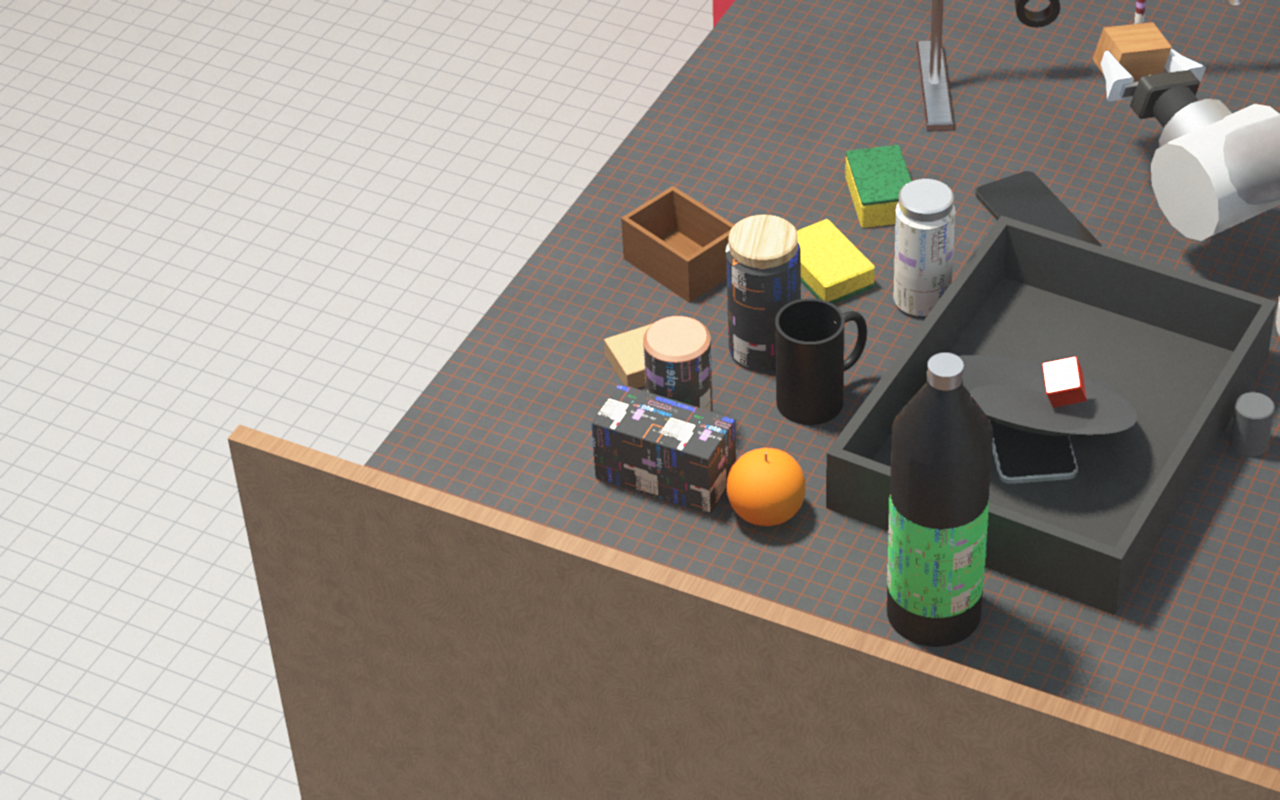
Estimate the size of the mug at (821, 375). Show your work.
Actual size ≈ 12.3 cm
Opposite edges: (821, 300), (821, 423)
Size in pixels = 423 − 300 = 123 px
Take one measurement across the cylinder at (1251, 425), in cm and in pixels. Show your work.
Actual size ≈ 6.2 cm
Opposite edges: (1247, 455), (1256, 393)
Size in pixels = √((1256 − 1247)² + (455 − 393)²) = 63 px
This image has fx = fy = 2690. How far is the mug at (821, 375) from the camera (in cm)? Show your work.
Distance = focal length × actual size / size in pixels = 2690 × 12.3 / 123 = 269.0 cm
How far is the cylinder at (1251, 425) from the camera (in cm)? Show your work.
Distance = focal length × actual size / size in pixels = 2690 × 6.2 / 63 = 264.7 cm
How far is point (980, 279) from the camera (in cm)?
277.1
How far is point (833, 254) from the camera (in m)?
2.835
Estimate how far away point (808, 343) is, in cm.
261.7
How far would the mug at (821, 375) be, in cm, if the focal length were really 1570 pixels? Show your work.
Distance = focal length × actual size / size in pixels = 1570 × 12.3 / 123 = 157.0 cm
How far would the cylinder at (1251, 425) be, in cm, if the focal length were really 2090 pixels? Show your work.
Distance = focal length × actual size / size in pixels = 2090 × 6.2 / 63 = 205.7 cm
